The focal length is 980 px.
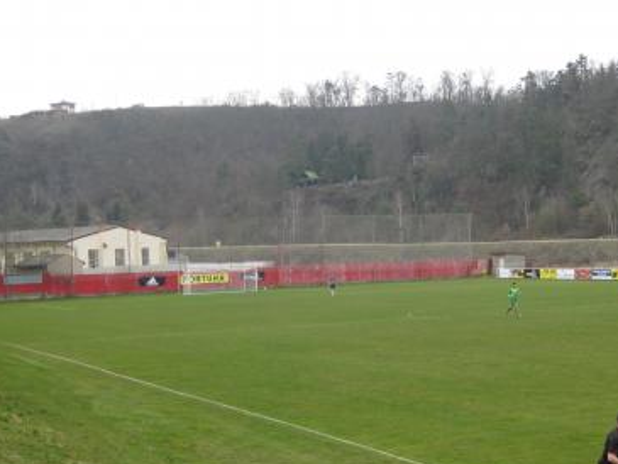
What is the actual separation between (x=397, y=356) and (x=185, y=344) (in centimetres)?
942

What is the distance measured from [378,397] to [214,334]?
18110mm

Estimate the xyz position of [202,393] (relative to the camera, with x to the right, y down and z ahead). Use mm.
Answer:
(-2806, 4257, 25553)

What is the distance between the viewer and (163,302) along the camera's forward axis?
218 feet

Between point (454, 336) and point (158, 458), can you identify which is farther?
point (454, 336)

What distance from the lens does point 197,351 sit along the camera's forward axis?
3523 centimetres

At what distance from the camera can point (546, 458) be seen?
686 inches

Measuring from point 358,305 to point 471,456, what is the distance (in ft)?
133

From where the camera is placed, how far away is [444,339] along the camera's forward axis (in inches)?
1459

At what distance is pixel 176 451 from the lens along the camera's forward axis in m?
18.6

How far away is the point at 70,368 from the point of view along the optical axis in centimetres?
3110

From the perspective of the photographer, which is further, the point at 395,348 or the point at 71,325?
the point at 71,325

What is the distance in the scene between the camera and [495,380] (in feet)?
86.5

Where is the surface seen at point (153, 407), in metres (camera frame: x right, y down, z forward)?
(-3.79, 4.27, 23.62)

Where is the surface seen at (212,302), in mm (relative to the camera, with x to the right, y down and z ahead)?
(-6464, 4717, 65284)

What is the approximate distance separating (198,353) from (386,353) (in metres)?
6.72

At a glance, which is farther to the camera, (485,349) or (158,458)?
(485,349)

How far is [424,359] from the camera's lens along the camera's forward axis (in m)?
31.0

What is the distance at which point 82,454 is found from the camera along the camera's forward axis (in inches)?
662

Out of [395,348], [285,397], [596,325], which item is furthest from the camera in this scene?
[596,325]

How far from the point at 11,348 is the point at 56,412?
16.8m

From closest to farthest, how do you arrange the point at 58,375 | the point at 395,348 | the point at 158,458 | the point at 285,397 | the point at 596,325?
the point at 158,458 < the point at 285,397 < the point at 58,375 < the point at 395,348 < the point at 596,325

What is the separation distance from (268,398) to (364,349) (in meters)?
10.6
